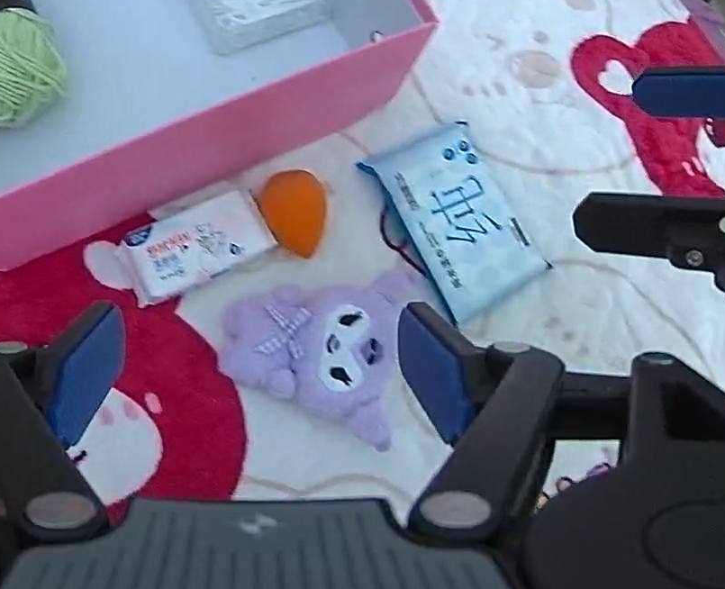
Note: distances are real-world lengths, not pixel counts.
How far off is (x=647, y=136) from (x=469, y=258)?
202mm

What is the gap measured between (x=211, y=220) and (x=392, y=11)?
0.168m

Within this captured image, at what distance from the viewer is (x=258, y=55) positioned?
43.2 cm

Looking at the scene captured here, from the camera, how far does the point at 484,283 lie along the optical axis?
16.71 inches

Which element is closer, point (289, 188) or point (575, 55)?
point (289, 188)

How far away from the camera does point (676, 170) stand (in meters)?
0.495

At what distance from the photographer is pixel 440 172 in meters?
0.430

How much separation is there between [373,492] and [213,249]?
17.3 centimetres

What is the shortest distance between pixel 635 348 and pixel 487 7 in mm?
282

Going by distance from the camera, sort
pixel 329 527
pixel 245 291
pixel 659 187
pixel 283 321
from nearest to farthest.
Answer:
pixel 329 527
pixel 283 321
pixel 245 291
pixel 659 187

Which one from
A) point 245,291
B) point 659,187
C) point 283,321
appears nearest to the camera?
point 283,321

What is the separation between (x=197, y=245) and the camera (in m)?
0.383

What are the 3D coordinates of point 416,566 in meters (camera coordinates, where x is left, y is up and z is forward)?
(-0.006, -0.026, 0.059)

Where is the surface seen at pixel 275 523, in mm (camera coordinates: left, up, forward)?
(8, -22, 62)

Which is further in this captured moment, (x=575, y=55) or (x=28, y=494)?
(x=575, y=55)

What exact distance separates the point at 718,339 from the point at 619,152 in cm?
16.6

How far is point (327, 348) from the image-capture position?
0.370m

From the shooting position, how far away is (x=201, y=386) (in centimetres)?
38.3

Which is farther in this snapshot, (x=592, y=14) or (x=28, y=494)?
(x=592, y=14)

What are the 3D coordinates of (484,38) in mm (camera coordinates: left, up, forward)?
(-98, 191, 483)

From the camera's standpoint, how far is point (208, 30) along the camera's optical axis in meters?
0.415

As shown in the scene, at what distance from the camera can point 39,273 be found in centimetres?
36.9

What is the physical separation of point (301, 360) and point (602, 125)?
0.298 m
